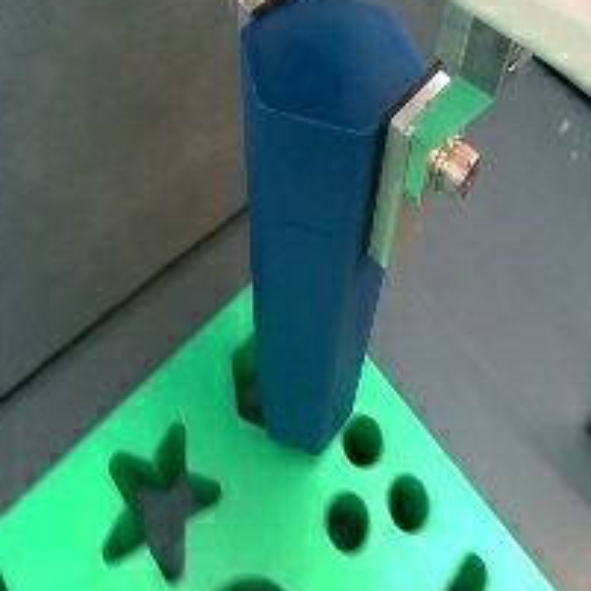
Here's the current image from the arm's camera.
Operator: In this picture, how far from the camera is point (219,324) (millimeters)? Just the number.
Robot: 265
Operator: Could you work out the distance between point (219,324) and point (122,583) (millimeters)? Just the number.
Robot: 106
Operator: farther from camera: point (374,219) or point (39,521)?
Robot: point (39,521)
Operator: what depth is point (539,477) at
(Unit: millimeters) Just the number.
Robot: 291
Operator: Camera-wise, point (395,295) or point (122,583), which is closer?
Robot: point (122,583)
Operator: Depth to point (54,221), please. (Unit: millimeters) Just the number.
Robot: 282
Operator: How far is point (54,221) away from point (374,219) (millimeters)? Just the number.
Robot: 228
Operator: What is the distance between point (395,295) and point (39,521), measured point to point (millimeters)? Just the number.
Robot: 241
